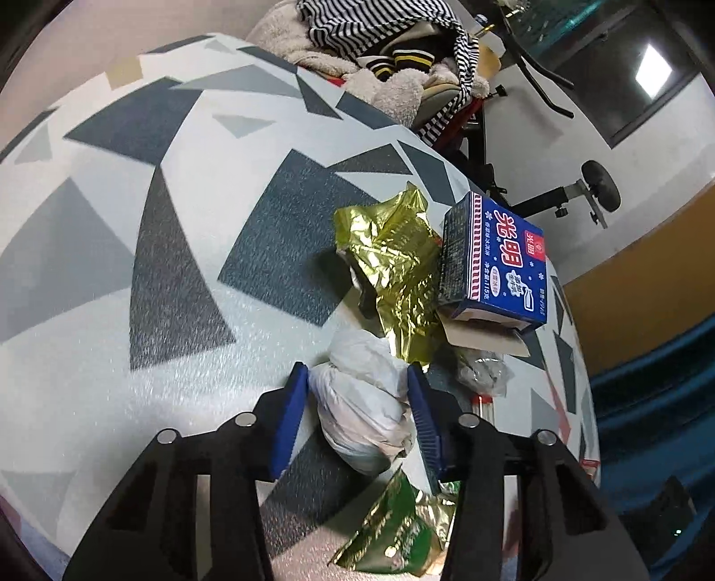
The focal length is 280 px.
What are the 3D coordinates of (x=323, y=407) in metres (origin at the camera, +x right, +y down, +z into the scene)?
(-0.014, 0.049, 0.114)

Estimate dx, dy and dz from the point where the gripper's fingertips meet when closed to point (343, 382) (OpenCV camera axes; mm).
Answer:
(-5, 2, -17)

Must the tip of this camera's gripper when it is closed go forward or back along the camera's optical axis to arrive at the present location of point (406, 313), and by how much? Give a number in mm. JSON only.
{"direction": "forward", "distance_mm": 39}

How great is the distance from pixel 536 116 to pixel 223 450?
1.455 m

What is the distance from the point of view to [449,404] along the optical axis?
0.090 meters

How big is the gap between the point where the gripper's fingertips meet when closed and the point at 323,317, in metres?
0.039

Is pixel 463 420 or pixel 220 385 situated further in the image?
pixel 220 385

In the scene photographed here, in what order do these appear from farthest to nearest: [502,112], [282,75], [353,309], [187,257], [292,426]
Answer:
[502,112], [282,75], [353,309], [187,257], [292,426]

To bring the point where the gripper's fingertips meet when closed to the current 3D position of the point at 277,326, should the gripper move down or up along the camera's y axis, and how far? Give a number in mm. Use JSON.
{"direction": "up", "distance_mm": 20}

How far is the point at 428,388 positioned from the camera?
101 mm

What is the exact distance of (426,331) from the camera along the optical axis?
0.180 metres

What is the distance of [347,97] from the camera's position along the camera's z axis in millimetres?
345

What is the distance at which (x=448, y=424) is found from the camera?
0.257 ft

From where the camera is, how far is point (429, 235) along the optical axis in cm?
18.9

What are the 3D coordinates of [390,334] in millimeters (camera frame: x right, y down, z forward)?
(21, 22, 159)

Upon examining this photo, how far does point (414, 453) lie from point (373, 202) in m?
0.202

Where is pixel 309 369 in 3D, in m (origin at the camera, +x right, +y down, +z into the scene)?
(-0.021, 0.034, 0.126)

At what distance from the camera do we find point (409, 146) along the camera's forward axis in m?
0.365

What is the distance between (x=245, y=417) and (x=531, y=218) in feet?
4.454

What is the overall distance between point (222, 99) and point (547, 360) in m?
0.503

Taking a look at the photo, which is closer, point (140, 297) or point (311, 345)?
point (140, 297)

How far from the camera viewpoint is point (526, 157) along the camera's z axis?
0.963m

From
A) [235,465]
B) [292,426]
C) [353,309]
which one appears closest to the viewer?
[235,465]

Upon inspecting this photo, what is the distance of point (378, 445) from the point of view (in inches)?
4.18

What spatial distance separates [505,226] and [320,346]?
0.510 ft

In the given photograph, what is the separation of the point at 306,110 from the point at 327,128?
0.124 ft

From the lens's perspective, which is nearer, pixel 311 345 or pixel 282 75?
pixel 311 345
